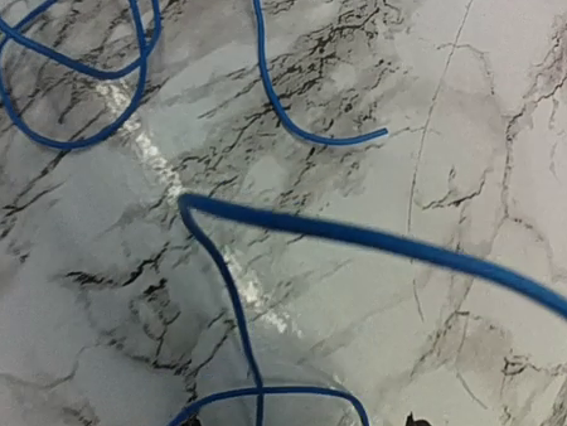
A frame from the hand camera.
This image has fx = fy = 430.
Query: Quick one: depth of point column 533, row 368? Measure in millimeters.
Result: 141 mm, roughly.
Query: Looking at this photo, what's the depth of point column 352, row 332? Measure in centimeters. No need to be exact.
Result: Looks like 13 cm.
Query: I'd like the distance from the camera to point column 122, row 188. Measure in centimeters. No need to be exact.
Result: It's 12 cm away.
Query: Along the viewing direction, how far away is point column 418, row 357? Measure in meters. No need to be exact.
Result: Maybe 0.13 m.
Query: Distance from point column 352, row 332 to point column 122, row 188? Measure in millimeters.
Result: Roughly 81 mm.
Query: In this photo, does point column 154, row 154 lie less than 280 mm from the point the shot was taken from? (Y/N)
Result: Y
